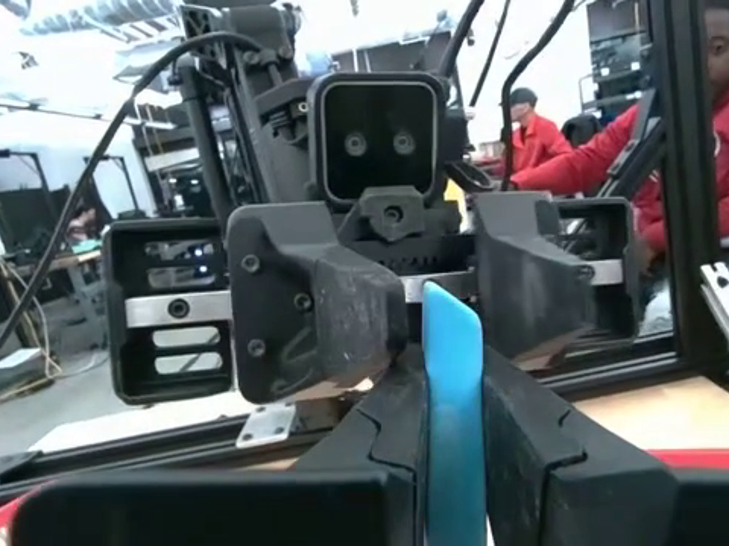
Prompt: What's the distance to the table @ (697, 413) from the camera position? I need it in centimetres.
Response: Around 38.0 cm.

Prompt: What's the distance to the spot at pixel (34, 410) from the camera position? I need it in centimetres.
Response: Around 317.3 cm.

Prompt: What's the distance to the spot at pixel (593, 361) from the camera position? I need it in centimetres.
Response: Around 46.8 cm.

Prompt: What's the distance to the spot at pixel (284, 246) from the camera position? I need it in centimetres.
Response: Around 13.8 cm.

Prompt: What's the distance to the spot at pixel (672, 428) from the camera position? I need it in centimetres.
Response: Around 37.0 cm.

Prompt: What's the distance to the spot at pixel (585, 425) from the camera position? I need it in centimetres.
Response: Around 6.7 cm.

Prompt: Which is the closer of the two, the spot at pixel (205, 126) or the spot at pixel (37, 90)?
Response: The spot at pixel (205, 126) is in front.

